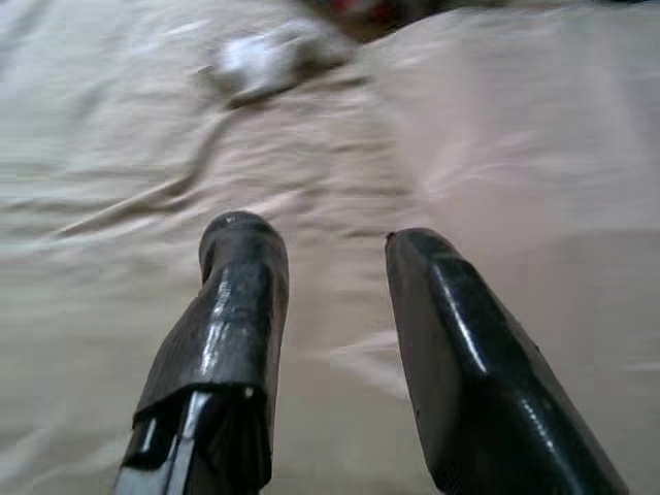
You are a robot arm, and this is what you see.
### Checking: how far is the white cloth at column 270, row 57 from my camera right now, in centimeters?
58.1 centimeters

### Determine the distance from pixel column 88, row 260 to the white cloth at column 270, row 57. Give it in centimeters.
36.7 centimeters

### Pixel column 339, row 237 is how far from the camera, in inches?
16.6 inches

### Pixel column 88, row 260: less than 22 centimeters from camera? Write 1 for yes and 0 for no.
0

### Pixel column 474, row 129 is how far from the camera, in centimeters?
35.6 centimeters

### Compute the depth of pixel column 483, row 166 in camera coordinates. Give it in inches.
12.6 inches

